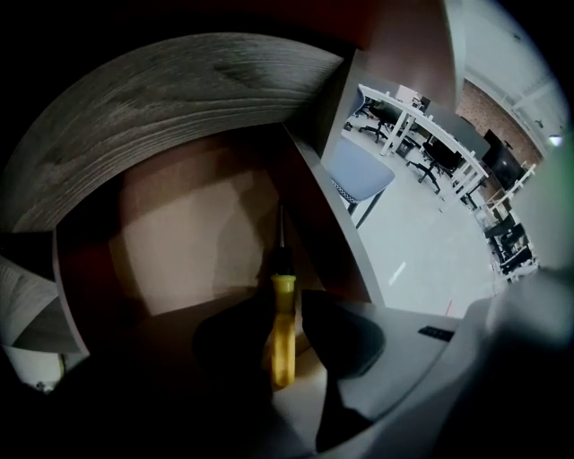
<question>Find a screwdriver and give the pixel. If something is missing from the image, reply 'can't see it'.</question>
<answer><282, 323></answer>
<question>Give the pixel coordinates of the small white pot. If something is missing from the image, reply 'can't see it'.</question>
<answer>can't see it</answer>
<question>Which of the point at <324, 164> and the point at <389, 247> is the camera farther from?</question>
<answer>point at <389, 247></answer>
